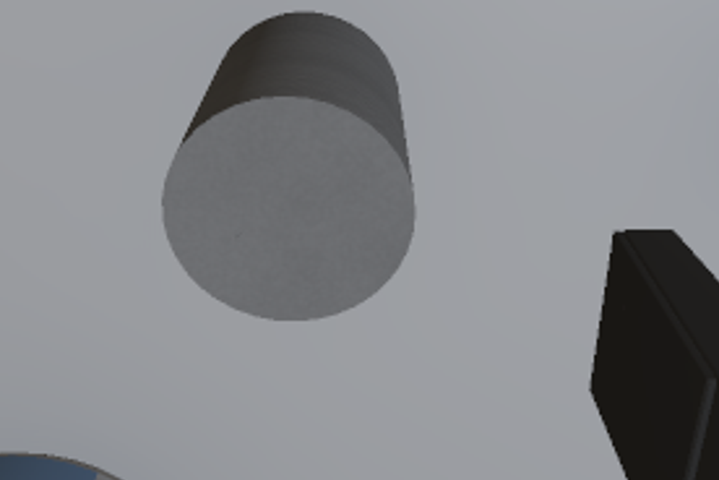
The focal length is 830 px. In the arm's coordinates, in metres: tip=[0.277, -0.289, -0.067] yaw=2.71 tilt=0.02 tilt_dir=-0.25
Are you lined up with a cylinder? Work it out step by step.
Cylinder: at (293, 173)
Where the gripper would land: (263, 234)
Gap right in the image ≈ 0.004 m
Gap up in the image ≈ 0.008 m
Image right, in the arm's axes = (cos(yaw), sin(yaw)) = (cos(2.71), sin(2.71)) = (-0.908, 0.418)
Image up, in the arm's axes = (-sin(yaw), cos(yaw)) = (-0.418, -0.908)
Move = gap right × image right + gap up × image up = 0.004 × (-0.908, 0.418) + 0.008 × (-0.418, -0.908) = (-0.007, -0.006) m
New position = tip + move = (0.277, -0.289) + (-0.007, -0.006) = (0.270, -0.295) m
Length of the move = √((-0.007)² + (-0.006)²) = 0.009 m
Lined up (within 0.02 m)? 0.009 < 0.02, so yes
